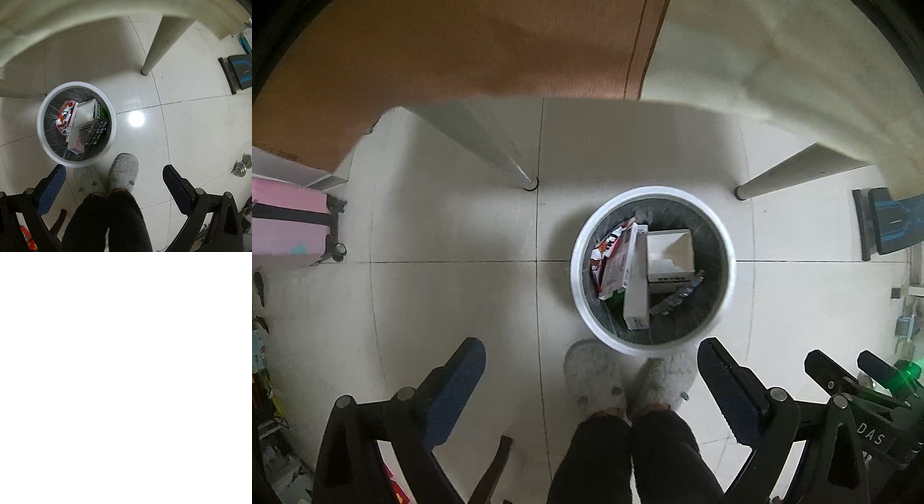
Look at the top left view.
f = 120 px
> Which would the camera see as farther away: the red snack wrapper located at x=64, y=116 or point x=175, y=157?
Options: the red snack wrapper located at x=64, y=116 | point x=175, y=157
point x=175, y=157
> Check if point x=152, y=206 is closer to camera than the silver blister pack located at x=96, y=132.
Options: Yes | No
No
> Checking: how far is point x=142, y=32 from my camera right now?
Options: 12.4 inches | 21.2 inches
21.2 inches
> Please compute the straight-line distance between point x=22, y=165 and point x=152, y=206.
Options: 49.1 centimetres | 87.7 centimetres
87.7 centimetres
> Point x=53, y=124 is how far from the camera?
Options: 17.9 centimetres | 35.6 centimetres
35.6 centimetres
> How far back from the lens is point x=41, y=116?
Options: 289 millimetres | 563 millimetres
289 millimetres
